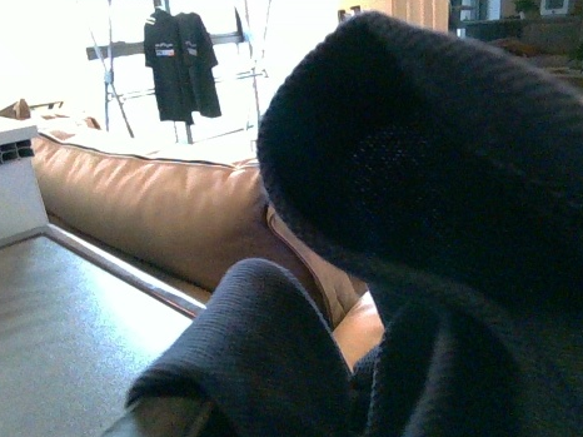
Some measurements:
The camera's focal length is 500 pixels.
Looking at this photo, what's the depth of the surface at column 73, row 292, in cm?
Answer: 44.4 cm
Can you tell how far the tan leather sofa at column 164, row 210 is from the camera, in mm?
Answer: 641 mm
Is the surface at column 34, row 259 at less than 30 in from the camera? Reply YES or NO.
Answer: YES
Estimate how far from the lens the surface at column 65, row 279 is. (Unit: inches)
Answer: 18.3 in
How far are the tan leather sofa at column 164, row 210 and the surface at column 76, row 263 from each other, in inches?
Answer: 6.4 in
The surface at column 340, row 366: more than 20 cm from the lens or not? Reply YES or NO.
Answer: NO
